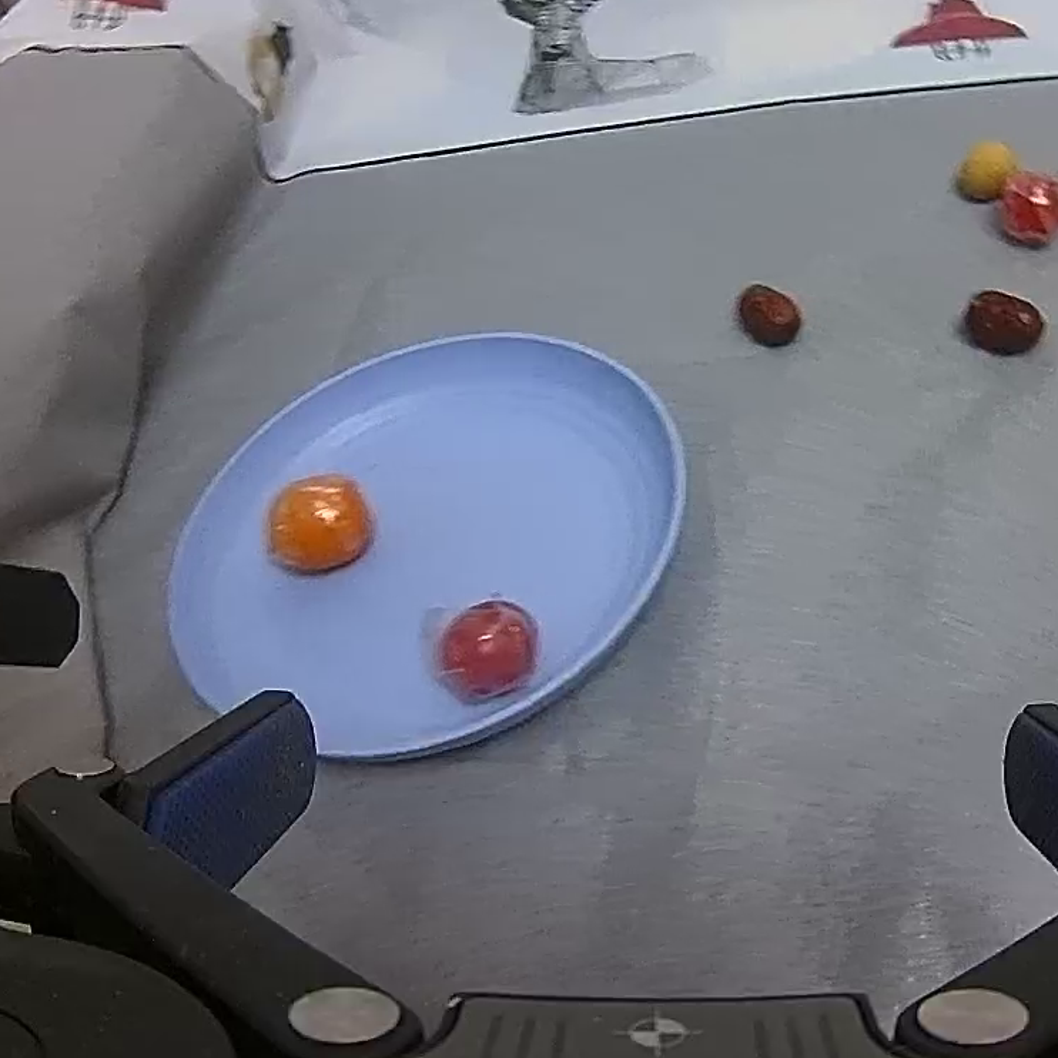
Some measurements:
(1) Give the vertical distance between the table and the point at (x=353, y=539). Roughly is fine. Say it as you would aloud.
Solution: Eighteen millimetres.
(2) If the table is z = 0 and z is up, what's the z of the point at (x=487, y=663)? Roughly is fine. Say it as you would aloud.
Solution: Twenty millimetres.
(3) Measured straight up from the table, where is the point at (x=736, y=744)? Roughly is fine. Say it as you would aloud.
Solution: Zero millimetres.
